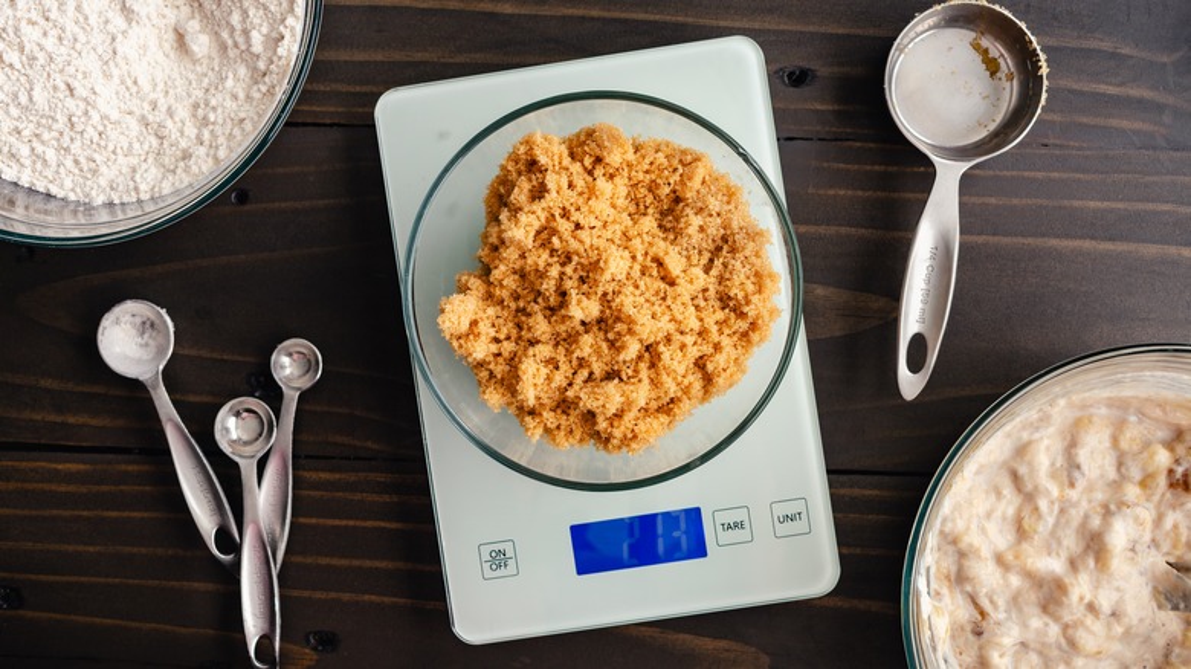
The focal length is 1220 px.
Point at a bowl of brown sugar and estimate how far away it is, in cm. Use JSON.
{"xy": [603, 290], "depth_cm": 43.9}
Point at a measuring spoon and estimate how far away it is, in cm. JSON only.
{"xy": [145, 364], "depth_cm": 53.6}
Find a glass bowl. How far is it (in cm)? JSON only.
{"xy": [460, 248], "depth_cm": 49.6}
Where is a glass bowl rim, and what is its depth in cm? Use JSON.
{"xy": [785, 243], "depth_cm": 47.9}
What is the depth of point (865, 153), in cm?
53.8
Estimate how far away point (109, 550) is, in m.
0.547
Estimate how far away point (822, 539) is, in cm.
52.5
